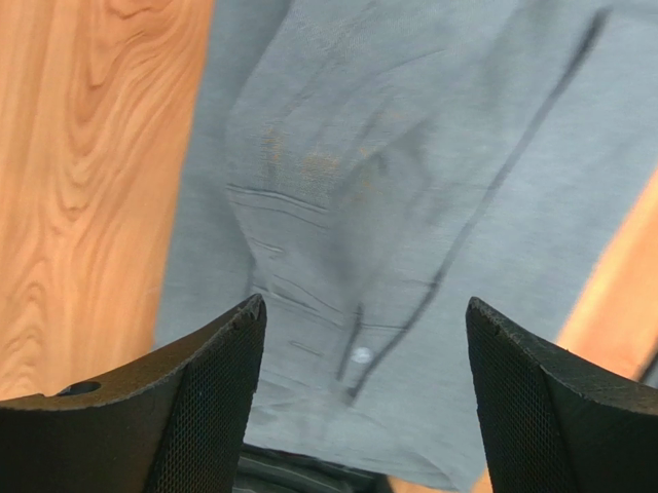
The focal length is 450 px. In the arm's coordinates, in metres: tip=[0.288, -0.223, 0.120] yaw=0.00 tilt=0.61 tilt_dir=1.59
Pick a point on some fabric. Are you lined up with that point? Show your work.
Fabric: at (432, 138)
Going straight down, the gripper lands at: (369, 232)
Gap right in the image ~ 0.034 m
Gap up in the image ~ 0.053 m
Image right, in the arm's axes = (cos(yaw), sin(yaw)) = (cos(0.00), sin(0.00)) = (1.000, 0.000)
Image up, in the arm's axes = (-sin(yaw), cos(yaw)) = (0.000, 1.000)
Move = gap right * image right + gap up * image up = 0.034 * (1.000, 0.000) + 0.053 * (0.000, 1.000) = (0.034, 0.053) m
Target = tip + move = (0.288, -0.223) + (0.034, 0.053) = (0.322, -0.170) m
Length of the move = sqrt(0.034**2 + 0.053**2) = 0.063 m
Lined up (within 0.02 m)? 0.063 >= 0.02, so no
